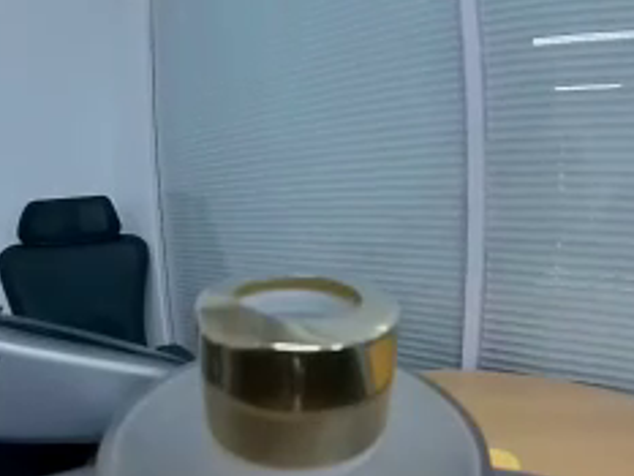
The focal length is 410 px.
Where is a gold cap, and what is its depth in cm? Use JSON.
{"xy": [297, 357], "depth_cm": 5.5}
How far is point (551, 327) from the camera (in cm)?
77.1
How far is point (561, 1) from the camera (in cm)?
64.7
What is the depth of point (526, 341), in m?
0.807
